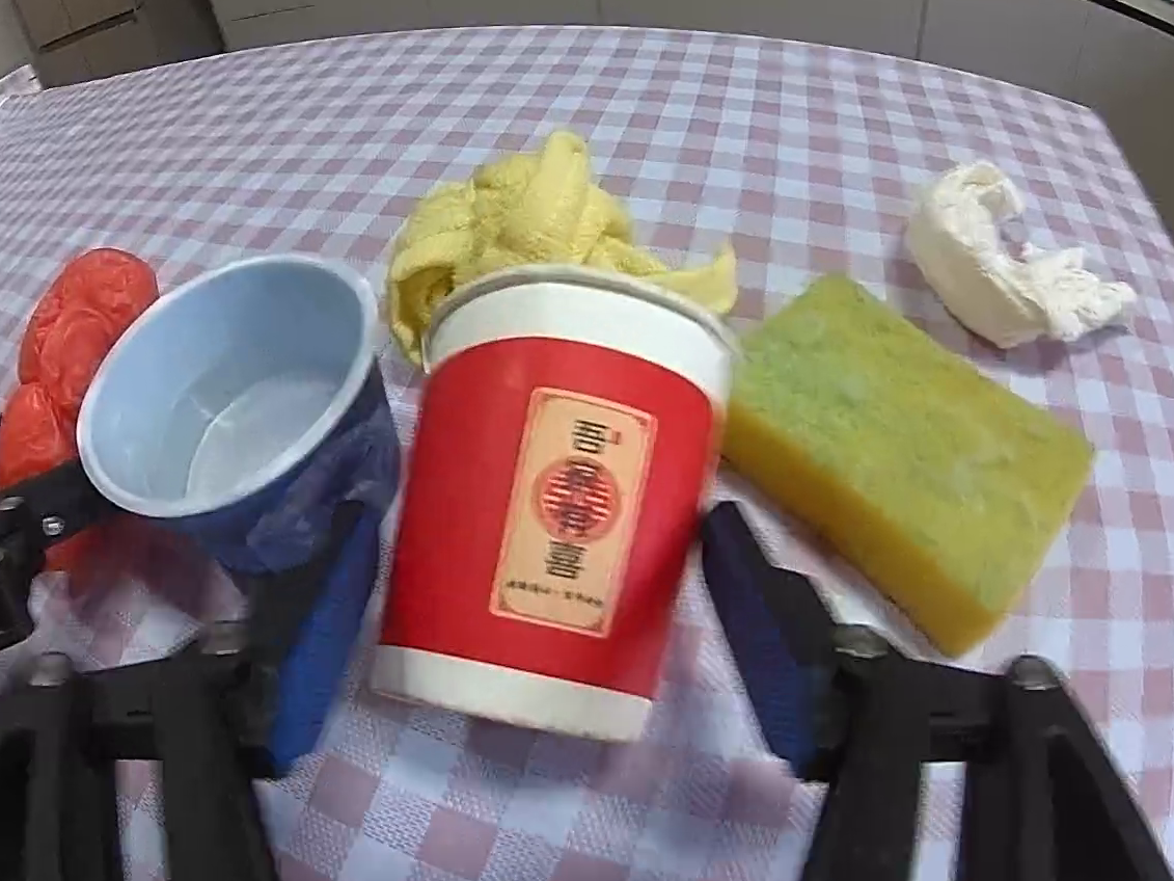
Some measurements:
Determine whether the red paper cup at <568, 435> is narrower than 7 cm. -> Yes
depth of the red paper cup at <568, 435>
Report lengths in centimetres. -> Roughly 10.2 cm.
